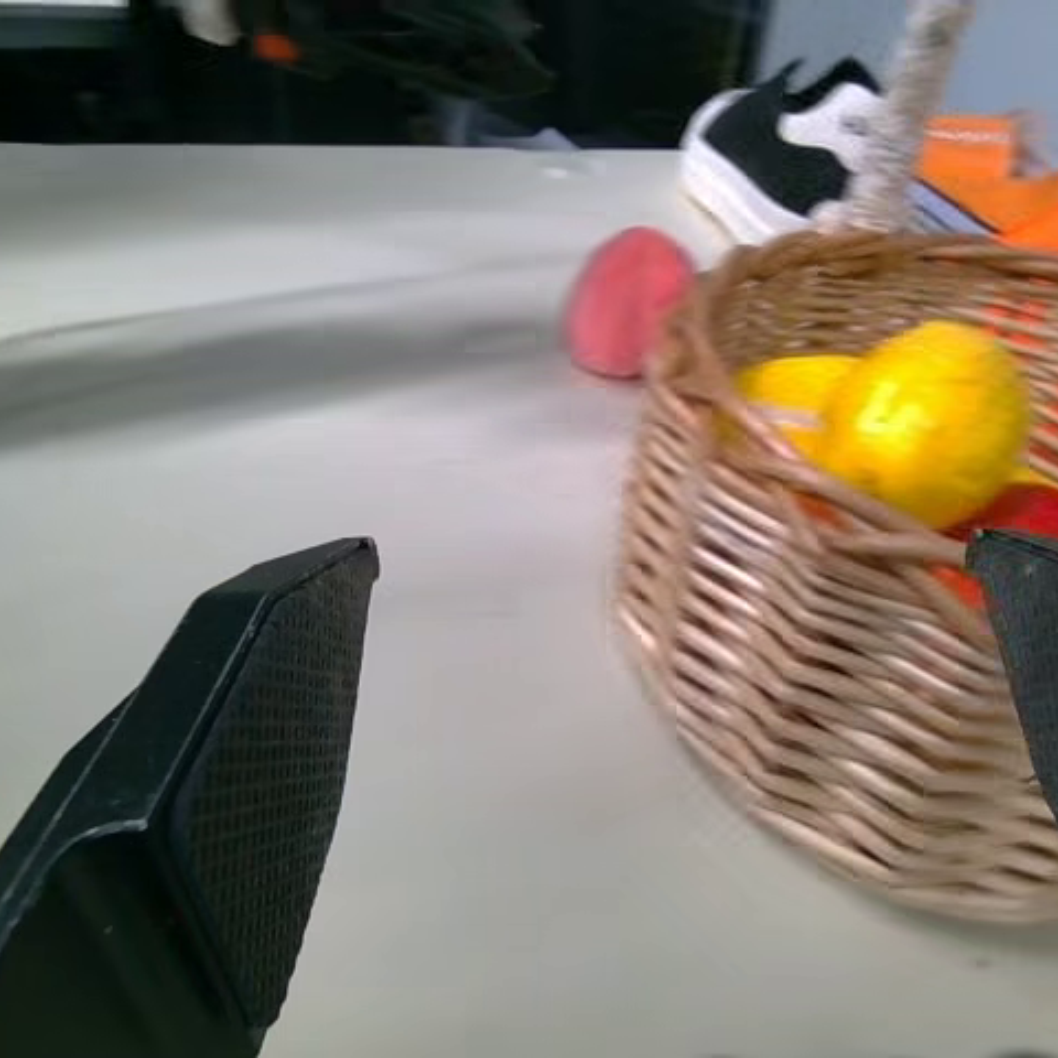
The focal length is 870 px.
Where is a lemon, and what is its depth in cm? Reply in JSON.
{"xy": [926, 419], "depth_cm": 22.0}
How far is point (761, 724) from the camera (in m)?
0.209
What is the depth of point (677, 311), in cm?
24.4
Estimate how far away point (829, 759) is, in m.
0.197
